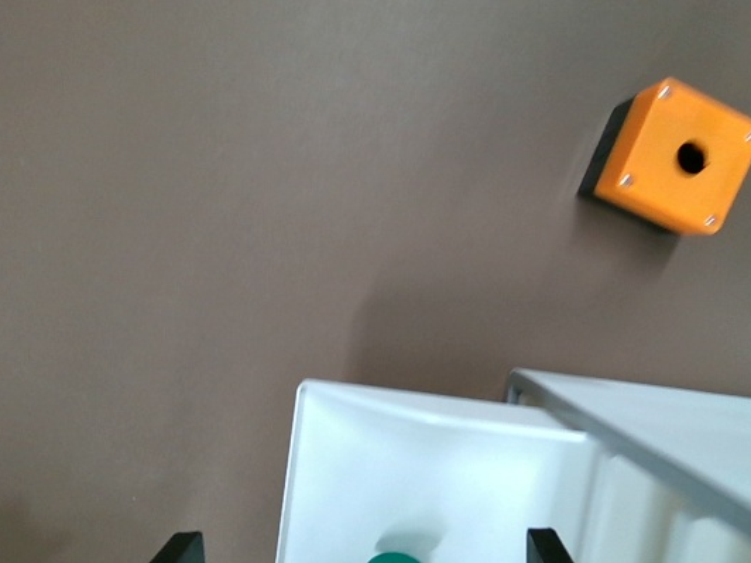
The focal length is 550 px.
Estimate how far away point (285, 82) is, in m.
0.37
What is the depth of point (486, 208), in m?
0.40
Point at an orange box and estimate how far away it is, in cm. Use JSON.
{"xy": [672, 158], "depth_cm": 34.3}
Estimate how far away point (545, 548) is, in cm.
13.4
